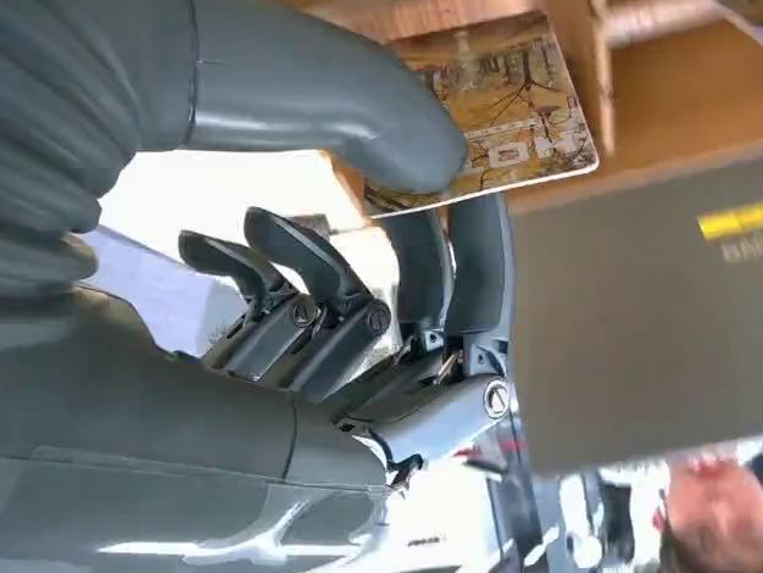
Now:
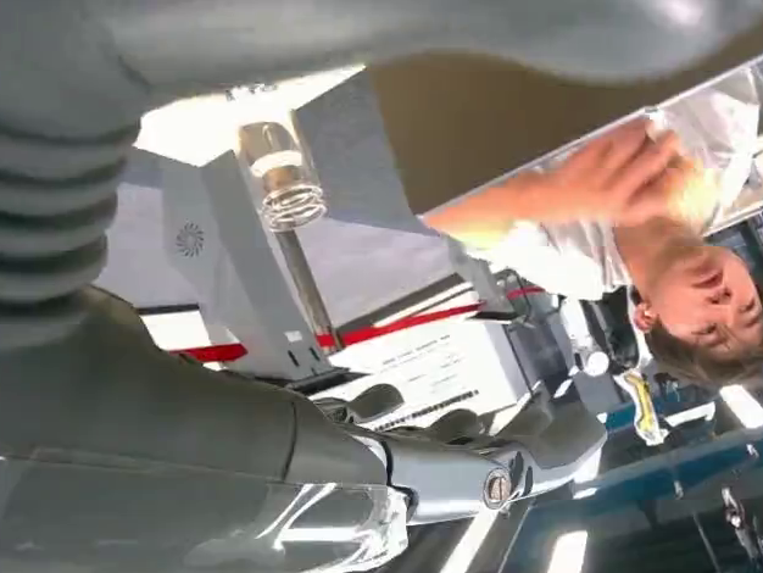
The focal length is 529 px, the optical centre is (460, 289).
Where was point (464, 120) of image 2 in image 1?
[591, 390]
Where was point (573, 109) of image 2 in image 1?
[697, 411]
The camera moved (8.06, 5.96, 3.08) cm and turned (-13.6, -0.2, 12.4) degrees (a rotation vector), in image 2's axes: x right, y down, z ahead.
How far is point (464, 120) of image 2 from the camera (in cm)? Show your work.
In image 1: (591, 390)
Lens distortion: small
Without the rotation = (591, 390) rotated by (13.6, 0.2, -12.4) degrees = (597, 234)
Shift in x = 597 - 464 = 133 px
Pixels from centre = 597 - 460 = 137 px
Depth = (focal length * move right - pixels from centre * move ahead) / shift = (529 * 8.06 - 137 * 3.08) / 133 = (4263.74 - 421.96) / 133 = 3841.78 / 133 = 28.9 cm
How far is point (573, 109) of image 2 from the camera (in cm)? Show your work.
In image 1: (697, 411)
Lens distortion: small
Without the rotation = (697, 411) rotated by (13.6, 0.2, -12.4) degrees = (703, 232)
Shift in x = 703 - 573 = 130 px
Pixels from centre = 703 - 460 = 243 px
Depth = (focal length * move right - pixels from centre * move ahead) / shift = (529 * 8.06 - 243 * 3.08) / 130 = (4263.74 - 748.44) / 130 = 3515.3 / 130 = 27.0 cm
